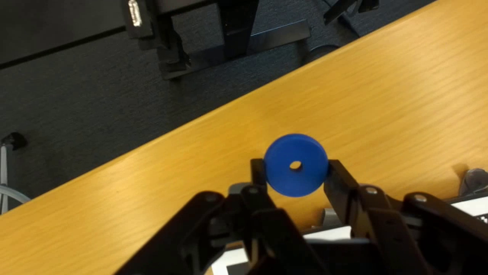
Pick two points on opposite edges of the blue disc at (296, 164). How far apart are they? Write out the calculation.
Real span ≈ 3.7 cm
Opposite edges: (293, 134), (300, 196)
Span in pixels = √((300 − 293)² + (196 − 134)²) = 62 px
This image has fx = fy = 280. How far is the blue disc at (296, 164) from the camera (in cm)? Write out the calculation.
Depth = focal length × real span ÷ span in pixels = 280 × 3.7 ÷ 62 = 16.7 cm
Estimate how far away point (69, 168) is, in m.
1.220
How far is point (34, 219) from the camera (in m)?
0.209
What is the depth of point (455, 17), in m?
0.202
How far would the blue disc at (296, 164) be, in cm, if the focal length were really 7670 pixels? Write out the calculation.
Depth = focal length × real span ÷ span in pixels = 7670 × 3.7 ÷ 62 = 457.7 cm
